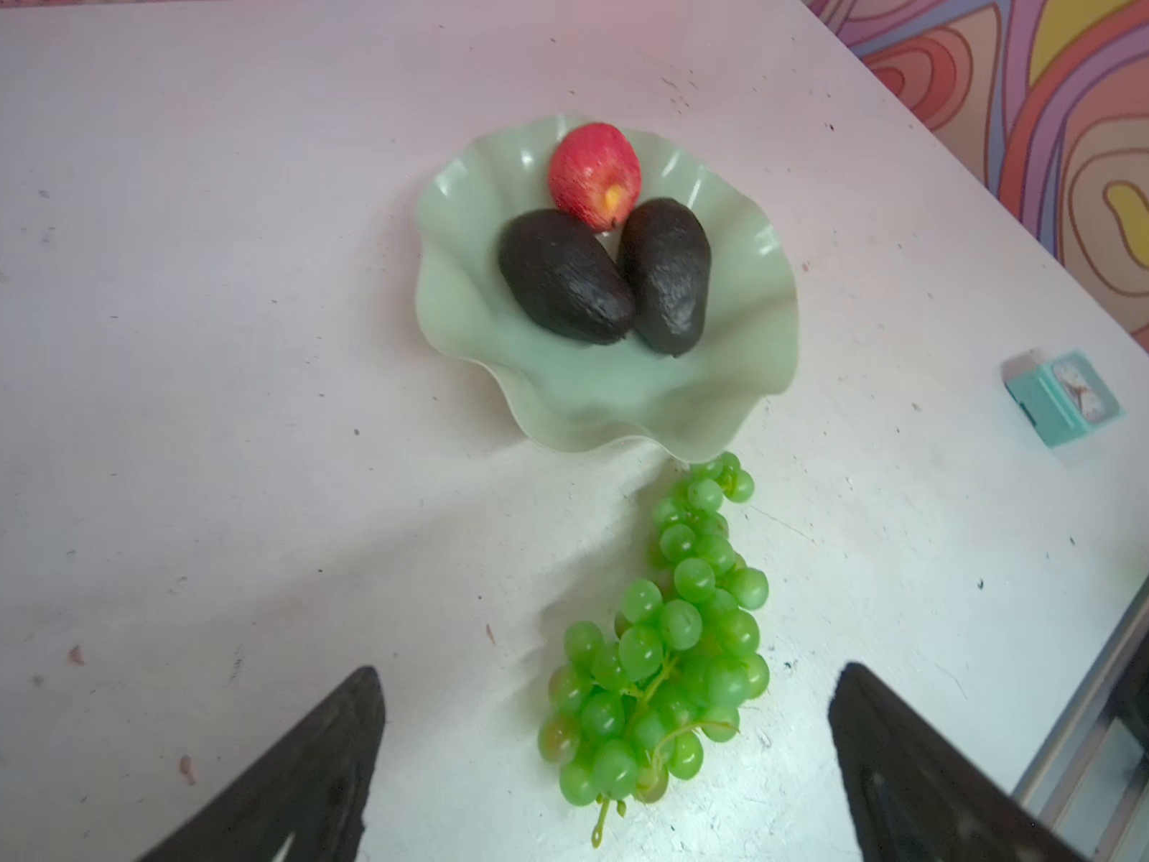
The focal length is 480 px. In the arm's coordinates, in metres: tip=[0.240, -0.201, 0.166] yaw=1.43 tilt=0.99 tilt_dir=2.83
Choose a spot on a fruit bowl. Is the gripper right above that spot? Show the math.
Fruit bowl: at (589, 396)
Going straight down, the gripper lands at: (519, 707)
Gap right in the image ≈ 0.030 m
Gap up in the image ≈ 0.158 m
Image right, in the arm's axes = (cos(yaw), sin(yaw)) = (cos(1.43), sin(1.43)) = (0.140, 0.990)
Image up, in the arm's axes = (-sin(yaw), cos(yaw)) = (-0.990, 0.140)
Move = gap right × image right + gap up × image up = 0.030 × (0.140, 0.990) + 0.158 × (-0.990, 0.140) = (-0.152, 0.052) m
Target = tip + move = (0.240, -0.201) + (-0.152, 0.052) = (0.088, -0.149) m
Length of the move = √((-0.152)² + 0.052²) = 0.161 m
Lined up (within 0.02 m)? 0.161 ≥ 0.02, so no
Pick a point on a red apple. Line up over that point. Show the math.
Red apple: at (594, 166)
Going straight down, the gripper lands at: (519, 707)
Gap right in the image ≈ 0.014 m
Gap up in the image ≈ 0.255 m
Image right, in the arm's axes = (cos(yaw), sin(yaw)) = (cos(1.43), sin(1.43)) = (0.140, 0.990)
Image up, in the arm's axes = (-sin(yaw), cos(yaw)) = (-0.990, 0.140)
Move = gap right × image right + gap up × image up = 0.014 × (0.140, 0.990) + 0.255 × (-0.990, 0.140) = (-0.250, 0.050) m
Target = tip + move = (0.240, -0.201) + (-0.250, 0.050) = (-0.010, -0.151) m
Length of the move = √((-0.250)² + 0.050²) = 0.255 m
Already lined up (within 0.02 m)? 0.255 ≥ 0.02, so no
